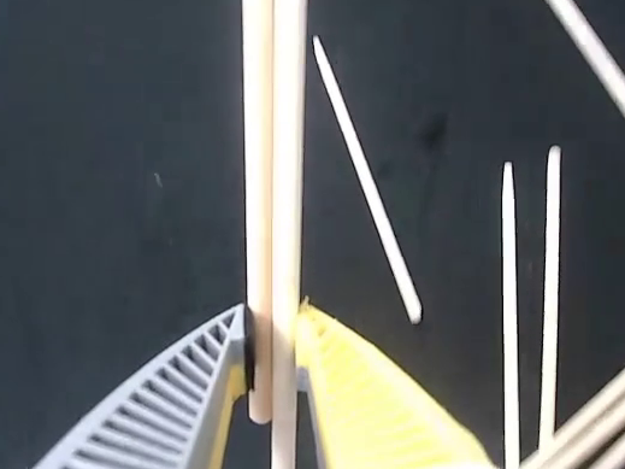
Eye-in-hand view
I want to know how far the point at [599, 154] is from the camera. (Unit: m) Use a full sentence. The camera is separated from the point at [599, 154] by 0.307 metres.
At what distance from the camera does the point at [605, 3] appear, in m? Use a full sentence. Looking through the camera, the point at [605, 3] is about 0.351 metres away.
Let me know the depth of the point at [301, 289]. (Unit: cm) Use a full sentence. The depth of the point at [301, 289] is 29.7 centimetres.
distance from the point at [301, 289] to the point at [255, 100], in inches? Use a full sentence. As the crow flies, the point at [301, 289] to the point at [255, 100] is 7.6 inches.
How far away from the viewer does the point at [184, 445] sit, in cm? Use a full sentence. The depth of the point at [184, 445] is 8.6 centimetres.
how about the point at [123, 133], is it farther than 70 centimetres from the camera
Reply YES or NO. NO.
